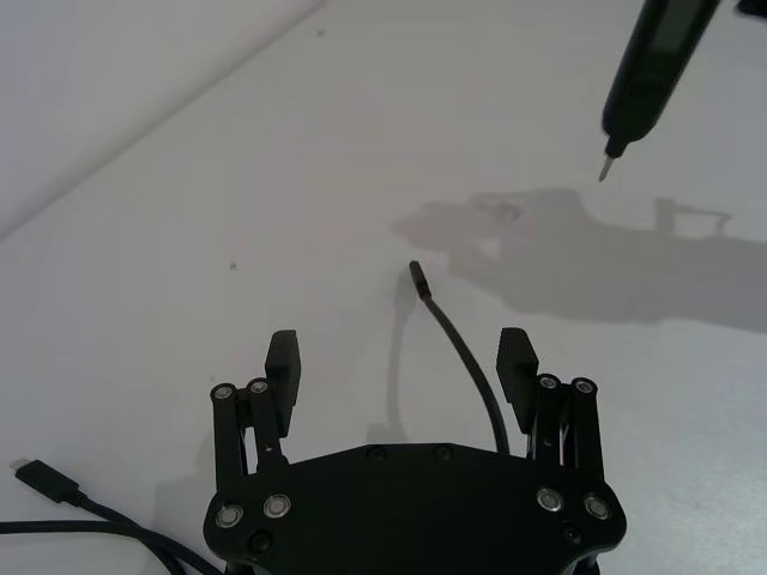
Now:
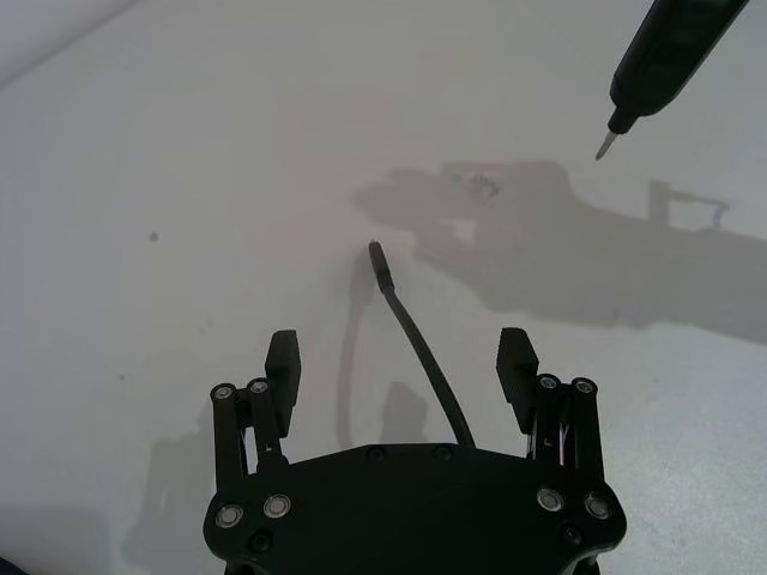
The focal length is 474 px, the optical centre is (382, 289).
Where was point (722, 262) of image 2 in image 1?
[726, 265]
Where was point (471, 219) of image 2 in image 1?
[496, 239]
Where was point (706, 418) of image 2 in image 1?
[715, 399]
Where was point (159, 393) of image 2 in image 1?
hidden
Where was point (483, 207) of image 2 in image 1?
[507, 229]
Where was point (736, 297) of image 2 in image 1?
[741, 294]
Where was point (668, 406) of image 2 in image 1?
[679, 390]
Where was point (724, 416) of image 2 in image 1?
[733, 397]
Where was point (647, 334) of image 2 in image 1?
[658, 329]
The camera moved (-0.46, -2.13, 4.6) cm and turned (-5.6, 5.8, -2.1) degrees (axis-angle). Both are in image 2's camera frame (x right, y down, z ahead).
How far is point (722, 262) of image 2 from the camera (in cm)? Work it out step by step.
Match in image 1: (726, 265)
Lens distortion: small
Without the rotation = (726, 265) rotated by (5.6, -5.8, 2.1) degrees = (661, 232)
Parallax in x = 661 - 722 = -61 px
Pixels from centre = 661 - 382 = 279 px
Depth = (focal length * move right - pixels from centre * move ahead) / parallax = (474 * (-0.46) - 279 * 4.6) / (-61) = (-218.04 - 1283.4) / (-61) = -1501.44 / (-61) = 24.6 cm
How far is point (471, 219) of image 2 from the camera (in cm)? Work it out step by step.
Match in image 1: (496, 239)
Lens distortion: small
Without the rotation = (496, 239) rotated by (5.6, -5.8, 2.1) degrees = (450, 196)
Parallax in y = 196 - 219 = -23 px
Pixels from centre = 196 - 289 = -93 px
Depth = (focal length * move down - pixels from centre * move ahead) / parallax = (474 * (-2.13) - (-93) * 4.6) / (-23) = (-1009.62 - (-427.8)) / (-23) = -581.82 / (-23) = 25.3 cm
